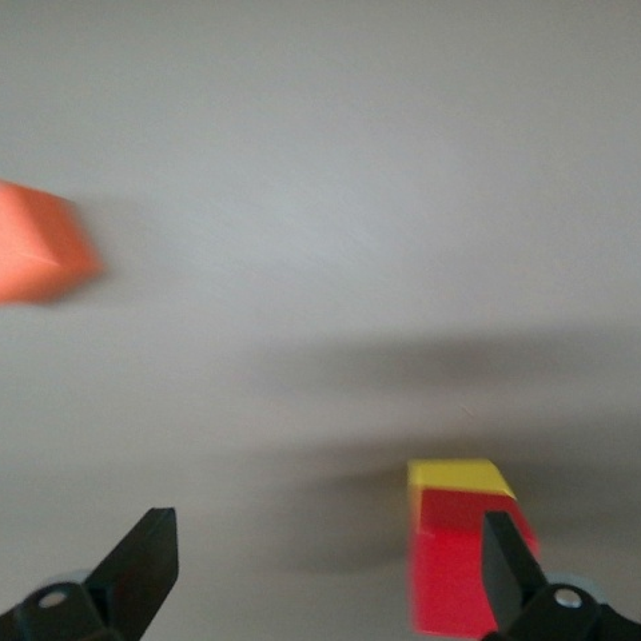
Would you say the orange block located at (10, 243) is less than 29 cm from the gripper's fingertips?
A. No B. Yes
B
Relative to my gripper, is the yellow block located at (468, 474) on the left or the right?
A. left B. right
B
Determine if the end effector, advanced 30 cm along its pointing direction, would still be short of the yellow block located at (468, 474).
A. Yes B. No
B
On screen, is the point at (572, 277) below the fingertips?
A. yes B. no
B
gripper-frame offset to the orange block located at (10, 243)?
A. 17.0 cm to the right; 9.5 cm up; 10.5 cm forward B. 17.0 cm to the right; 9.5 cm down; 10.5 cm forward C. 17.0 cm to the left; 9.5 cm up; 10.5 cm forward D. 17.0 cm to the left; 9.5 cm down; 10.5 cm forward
C
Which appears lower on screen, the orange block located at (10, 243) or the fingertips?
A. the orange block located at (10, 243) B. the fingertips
B
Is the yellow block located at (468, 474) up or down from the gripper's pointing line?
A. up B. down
B
